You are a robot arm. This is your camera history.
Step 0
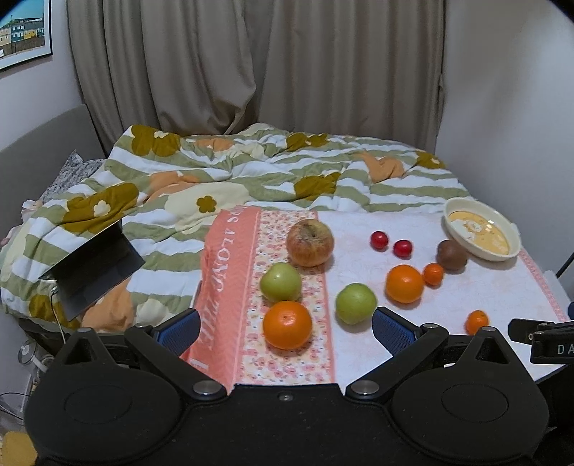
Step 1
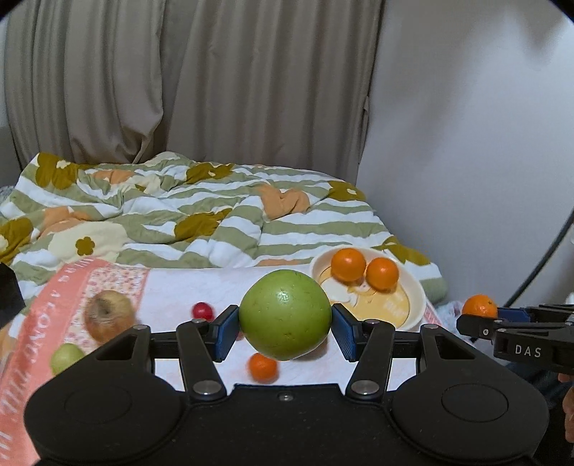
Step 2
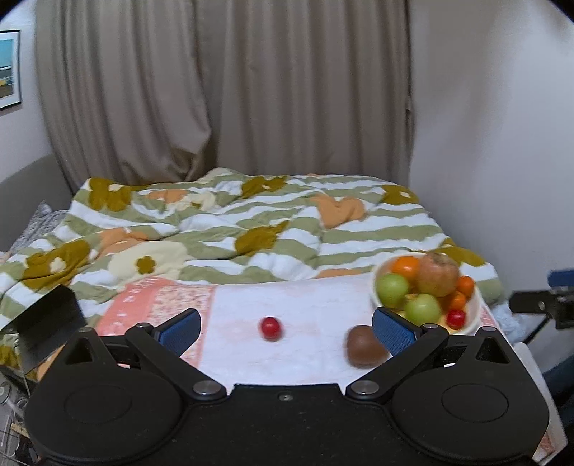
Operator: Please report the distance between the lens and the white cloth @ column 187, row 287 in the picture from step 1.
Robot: 0.389 meters.
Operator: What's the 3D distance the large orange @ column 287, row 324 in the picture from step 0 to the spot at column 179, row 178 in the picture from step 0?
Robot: 0.837 meters.
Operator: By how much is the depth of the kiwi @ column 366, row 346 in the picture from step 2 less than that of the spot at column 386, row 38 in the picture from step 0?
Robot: 0.735 meters.
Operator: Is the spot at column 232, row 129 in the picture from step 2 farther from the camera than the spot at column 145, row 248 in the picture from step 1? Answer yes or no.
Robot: Yes.
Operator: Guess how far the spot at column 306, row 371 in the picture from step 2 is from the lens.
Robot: 0.319 meters.
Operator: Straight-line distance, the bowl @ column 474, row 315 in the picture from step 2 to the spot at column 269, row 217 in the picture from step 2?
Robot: 0.784 meters.
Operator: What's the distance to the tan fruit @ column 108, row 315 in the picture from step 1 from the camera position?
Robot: 0.257 meters.
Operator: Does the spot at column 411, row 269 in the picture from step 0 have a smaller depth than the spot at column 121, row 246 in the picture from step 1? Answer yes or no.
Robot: Yes.
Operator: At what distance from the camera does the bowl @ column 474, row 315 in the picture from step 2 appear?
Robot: 0.336 meters.
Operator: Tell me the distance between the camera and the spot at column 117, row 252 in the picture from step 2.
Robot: 0.792 meters.
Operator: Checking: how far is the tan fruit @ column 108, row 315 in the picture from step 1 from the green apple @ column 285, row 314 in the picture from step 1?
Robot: 0.251 meters.
